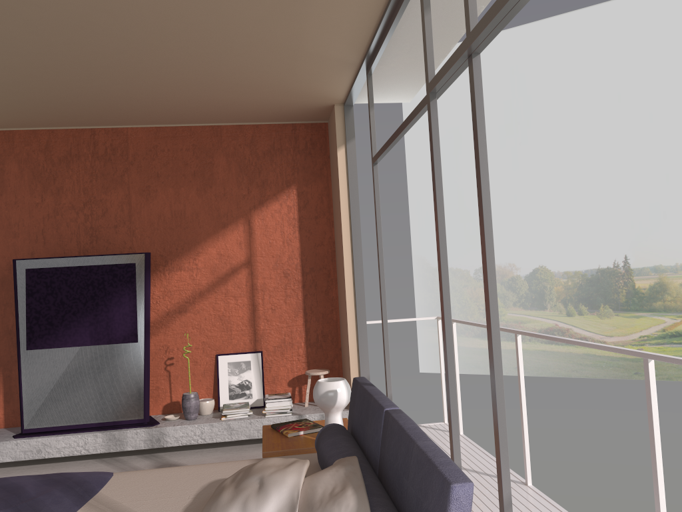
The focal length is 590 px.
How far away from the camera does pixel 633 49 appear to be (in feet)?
64.1

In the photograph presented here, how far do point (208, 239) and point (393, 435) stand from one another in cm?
421

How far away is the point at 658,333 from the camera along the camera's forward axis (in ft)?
62.7

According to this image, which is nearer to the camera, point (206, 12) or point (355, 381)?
point (355, 381)

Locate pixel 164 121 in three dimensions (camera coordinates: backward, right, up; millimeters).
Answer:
(-5860, -1748, 1331)

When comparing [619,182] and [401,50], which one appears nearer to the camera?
[401,50]

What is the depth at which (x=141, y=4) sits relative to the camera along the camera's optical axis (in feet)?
11.3

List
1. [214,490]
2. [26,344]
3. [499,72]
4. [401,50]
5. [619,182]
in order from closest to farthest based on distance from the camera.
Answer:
[214,490] < [401,50] < [26,344] < [619,182] < [499,72]

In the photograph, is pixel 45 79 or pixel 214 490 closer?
pixel 214 490

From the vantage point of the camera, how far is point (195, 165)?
5990 millimetres

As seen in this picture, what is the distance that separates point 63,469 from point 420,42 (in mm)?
4585

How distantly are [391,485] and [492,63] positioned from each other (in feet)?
72.8

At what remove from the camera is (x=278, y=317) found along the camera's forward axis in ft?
19.8

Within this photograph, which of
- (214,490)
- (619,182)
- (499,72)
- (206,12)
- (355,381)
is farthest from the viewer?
(499,72)

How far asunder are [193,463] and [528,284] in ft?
59.5

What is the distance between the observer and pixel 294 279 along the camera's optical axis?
6063 mm

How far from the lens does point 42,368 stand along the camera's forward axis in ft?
17.3

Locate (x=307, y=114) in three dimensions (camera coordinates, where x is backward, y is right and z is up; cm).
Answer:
(-590, -34, 141)

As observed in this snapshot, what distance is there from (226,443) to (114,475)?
2.77m

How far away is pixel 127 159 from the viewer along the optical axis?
19.4ft

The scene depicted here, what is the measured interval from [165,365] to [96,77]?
9.11 feet

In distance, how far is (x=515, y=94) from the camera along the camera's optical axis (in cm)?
2158

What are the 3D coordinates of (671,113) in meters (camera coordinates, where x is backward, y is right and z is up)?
(-18.95, 10.59, 4.58)
